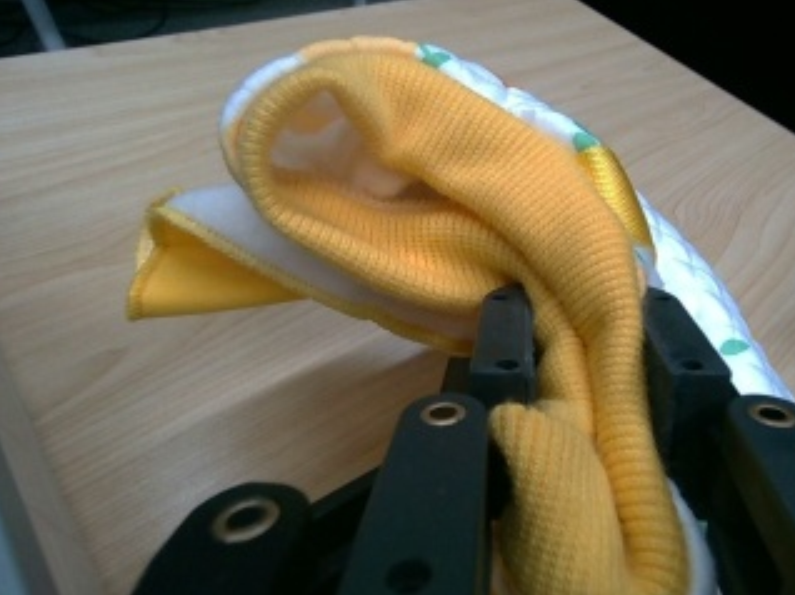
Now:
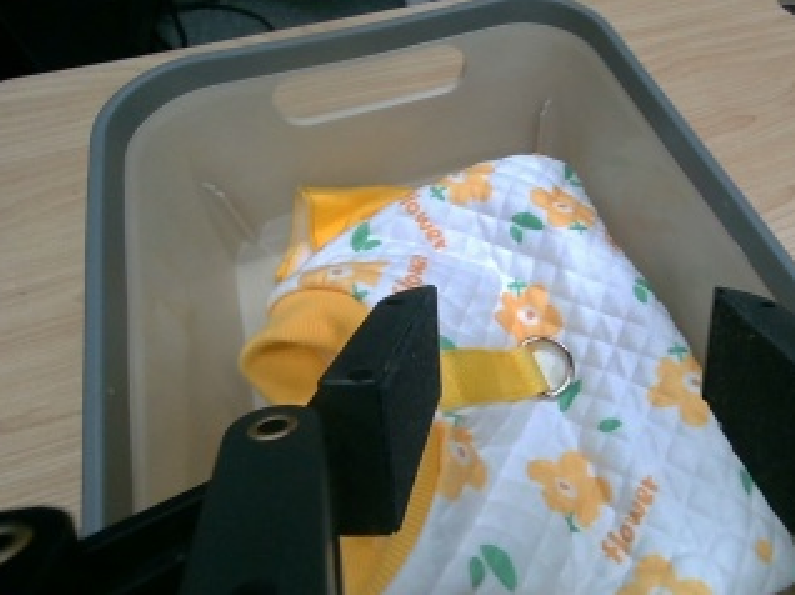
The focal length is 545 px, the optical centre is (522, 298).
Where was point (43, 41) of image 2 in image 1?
out of view
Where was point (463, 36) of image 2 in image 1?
out of view
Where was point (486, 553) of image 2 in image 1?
out of view
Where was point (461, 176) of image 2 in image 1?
out of view
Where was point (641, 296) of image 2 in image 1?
out of view
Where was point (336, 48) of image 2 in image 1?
out of view
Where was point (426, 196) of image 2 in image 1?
out of view
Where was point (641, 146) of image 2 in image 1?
out of view
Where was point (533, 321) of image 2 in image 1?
out of view
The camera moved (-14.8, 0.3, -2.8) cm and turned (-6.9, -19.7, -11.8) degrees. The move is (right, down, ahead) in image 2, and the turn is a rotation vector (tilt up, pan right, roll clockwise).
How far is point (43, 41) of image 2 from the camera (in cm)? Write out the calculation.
Same point in image 1: out of view, so can't triangulate
Estimated depth ≈ 111.1 cm
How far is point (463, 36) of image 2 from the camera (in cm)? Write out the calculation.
Same point in image 1: out of view, so can't triangulate
Estimated depth ≈ 23.3 cm
